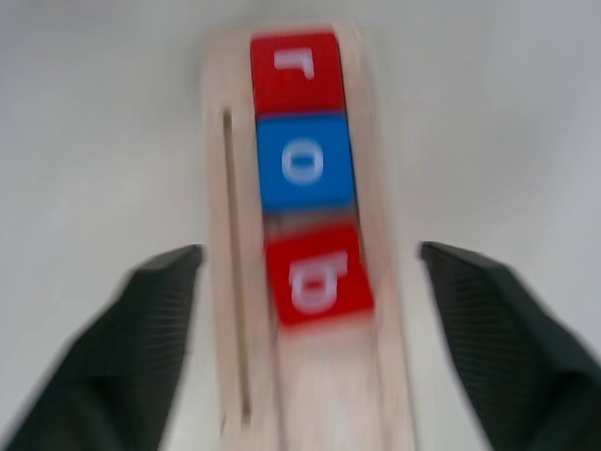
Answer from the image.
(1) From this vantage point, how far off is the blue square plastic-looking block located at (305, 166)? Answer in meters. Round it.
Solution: 0.11
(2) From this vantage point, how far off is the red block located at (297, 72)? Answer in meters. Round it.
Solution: 0.12
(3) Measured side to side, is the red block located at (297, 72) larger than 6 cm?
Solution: no
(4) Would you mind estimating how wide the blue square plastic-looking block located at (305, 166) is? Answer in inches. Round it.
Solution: 1
